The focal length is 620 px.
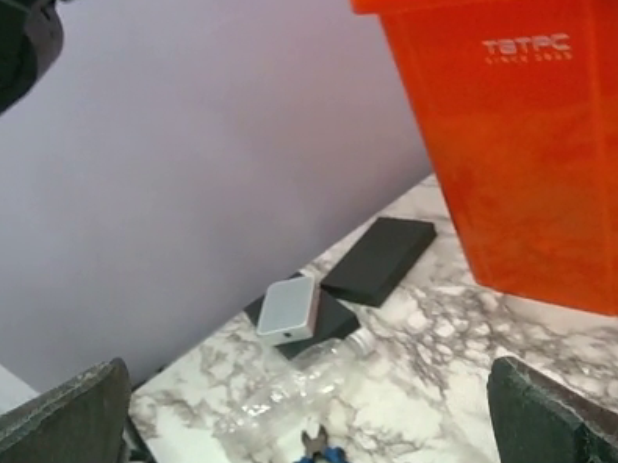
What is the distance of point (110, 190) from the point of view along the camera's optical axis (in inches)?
32.37

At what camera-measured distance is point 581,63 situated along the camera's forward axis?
0.49 meters

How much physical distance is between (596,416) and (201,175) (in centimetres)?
81.8

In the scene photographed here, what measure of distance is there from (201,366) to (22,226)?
292mm

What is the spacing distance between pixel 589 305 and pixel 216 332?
51.2cm

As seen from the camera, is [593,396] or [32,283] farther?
[32,283]

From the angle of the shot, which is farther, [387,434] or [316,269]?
[316,269]

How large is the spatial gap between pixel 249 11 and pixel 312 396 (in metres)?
0.52

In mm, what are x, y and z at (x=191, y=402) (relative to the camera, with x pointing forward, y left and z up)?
(792, 154, -225)

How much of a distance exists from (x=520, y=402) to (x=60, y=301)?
802mm

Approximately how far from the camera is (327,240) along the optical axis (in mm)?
1026

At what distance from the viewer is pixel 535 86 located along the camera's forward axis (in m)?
0.53

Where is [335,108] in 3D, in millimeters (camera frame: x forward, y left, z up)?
(965, -41, 187)

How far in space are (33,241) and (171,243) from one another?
181mm

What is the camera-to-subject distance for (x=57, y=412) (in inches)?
4.34

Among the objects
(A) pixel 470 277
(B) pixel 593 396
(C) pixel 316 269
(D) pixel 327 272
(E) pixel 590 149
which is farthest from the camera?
(C) pixel 316 269

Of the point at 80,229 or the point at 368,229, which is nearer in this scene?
the point at 80,229

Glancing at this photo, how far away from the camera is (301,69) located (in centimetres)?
91.9

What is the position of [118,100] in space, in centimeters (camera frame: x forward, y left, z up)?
(79.9, 24.0, 16.3)

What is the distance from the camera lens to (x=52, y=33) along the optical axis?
39.0 centimetres

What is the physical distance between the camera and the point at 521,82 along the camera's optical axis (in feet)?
1.76

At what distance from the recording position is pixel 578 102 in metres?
0.51

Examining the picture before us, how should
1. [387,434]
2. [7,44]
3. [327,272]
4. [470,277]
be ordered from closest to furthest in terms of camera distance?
[7,44], [387,434], [470,277], [327,272]
